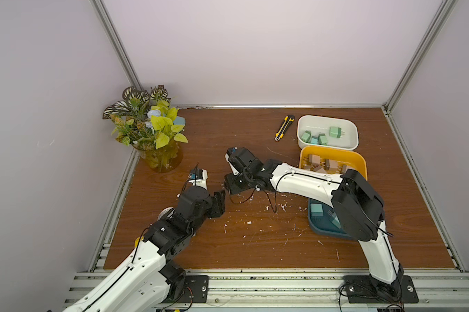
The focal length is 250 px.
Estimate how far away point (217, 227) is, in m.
0.87
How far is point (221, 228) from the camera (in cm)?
86.9
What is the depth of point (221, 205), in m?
0.73
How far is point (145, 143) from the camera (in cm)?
85.9
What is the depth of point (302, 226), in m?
0.87
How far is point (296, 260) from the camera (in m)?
0.80
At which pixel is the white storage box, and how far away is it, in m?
(324, 131), 1.111 m
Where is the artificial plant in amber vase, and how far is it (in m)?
(154, 126), 0.819 m
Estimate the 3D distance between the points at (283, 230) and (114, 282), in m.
0.53
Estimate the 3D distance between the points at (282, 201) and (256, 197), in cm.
9.7
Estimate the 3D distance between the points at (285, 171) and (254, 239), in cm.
34.4
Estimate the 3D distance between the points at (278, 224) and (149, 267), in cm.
47.3
